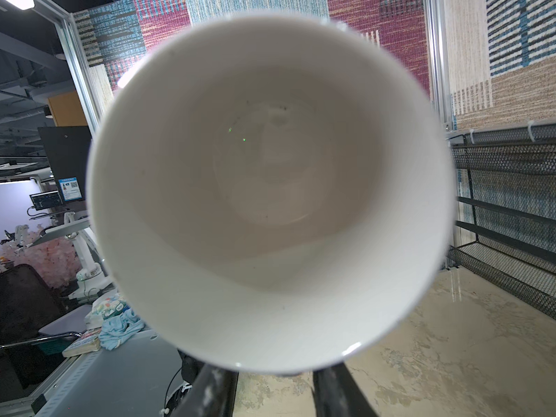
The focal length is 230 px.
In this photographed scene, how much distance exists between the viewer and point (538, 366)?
1.414 feet

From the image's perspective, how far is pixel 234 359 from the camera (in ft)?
0.214

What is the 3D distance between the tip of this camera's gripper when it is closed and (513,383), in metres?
0.568

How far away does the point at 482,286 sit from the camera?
646 millimetres

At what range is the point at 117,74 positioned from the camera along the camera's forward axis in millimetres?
667

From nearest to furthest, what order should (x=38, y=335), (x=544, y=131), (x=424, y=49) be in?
(x=544, y=131)
(x=424, y=49)
(x=38, y=335)

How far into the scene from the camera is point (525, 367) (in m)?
0.432

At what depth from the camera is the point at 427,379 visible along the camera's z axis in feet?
1.480

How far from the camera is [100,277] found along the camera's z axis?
3.946 feet

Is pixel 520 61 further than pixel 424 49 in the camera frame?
No

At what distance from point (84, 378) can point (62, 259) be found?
7.421 feet

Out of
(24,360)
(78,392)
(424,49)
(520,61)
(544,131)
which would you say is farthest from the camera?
(24,360)

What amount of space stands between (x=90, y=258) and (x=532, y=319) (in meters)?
1.646

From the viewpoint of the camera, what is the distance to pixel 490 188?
0.622 m

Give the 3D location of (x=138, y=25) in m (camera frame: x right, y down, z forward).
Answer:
(-0.391, -0.479, 0.646)

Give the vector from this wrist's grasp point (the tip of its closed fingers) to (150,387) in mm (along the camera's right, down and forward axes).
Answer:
(-309, 359, 478)

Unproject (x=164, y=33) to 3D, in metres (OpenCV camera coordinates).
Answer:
(-0.321, -0.464, 0.654)

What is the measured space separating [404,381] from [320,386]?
0.517m

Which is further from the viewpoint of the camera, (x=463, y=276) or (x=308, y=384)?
(x=463, y=276)

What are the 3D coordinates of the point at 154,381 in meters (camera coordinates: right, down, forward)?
(-0.308, 0.405, 0.588)

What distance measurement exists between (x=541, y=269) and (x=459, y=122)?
0.396 m

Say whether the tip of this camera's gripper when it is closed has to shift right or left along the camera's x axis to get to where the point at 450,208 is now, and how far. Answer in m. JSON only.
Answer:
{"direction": "right", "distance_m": 0.040}

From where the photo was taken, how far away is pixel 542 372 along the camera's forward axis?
1.377 ft

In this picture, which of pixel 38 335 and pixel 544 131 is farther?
pixel 38 335

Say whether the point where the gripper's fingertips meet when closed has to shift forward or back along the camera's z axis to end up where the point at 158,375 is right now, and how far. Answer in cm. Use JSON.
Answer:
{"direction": "forward", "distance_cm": 50.9}

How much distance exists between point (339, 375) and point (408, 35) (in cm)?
88.4

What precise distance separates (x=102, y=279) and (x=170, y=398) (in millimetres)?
940
